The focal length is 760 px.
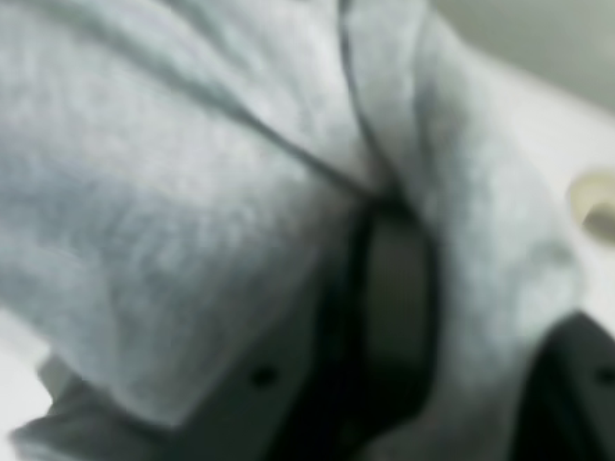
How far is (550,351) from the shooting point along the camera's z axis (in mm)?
87

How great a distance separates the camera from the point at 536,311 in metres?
0.093

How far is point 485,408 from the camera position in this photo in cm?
9.2

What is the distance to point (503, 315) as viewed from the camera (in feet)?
0.307

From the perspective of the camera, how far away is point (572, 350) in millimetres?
85

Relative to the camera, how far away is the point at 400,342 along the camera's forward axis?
98 mm
